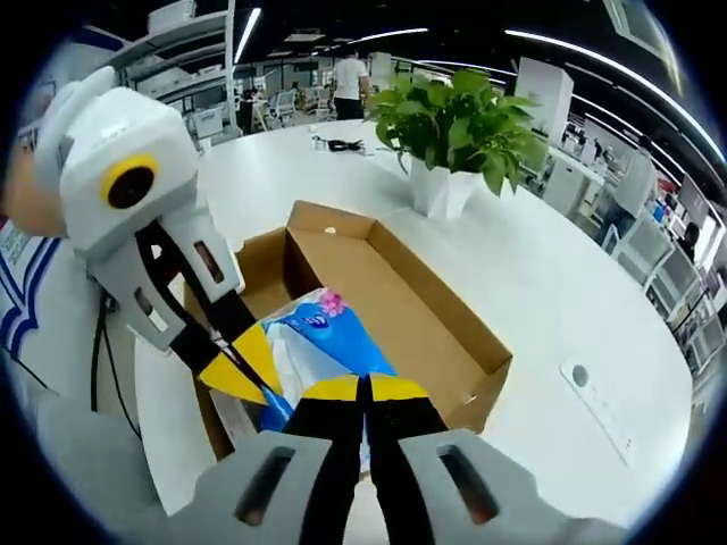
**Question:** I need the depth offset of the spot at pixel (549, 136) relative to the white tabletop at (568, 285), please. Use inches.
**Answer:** 112.8 inches.

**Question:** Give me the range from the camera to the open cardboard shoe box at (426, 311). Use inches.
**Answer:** 12.1 inches.

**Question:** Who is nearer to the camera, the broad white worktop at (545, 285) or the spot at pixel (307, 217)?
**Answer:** The spot at pixel (307, 217).

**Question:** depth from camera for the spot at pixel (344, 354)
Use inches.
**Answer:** 5.4 inches.

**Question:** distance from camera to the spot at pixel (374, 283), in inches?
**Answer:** 11.9 inches.

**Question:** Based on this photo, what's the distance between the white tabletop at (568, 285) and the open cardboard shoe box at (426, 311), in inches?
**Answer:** 14.6 inches.

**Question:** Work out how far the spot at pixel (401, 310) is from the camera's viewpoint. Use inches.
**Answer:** 10.9 inches.

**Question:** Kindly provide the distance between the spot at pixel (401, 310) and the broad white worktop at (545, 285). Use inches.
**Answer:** 13.2 inches.

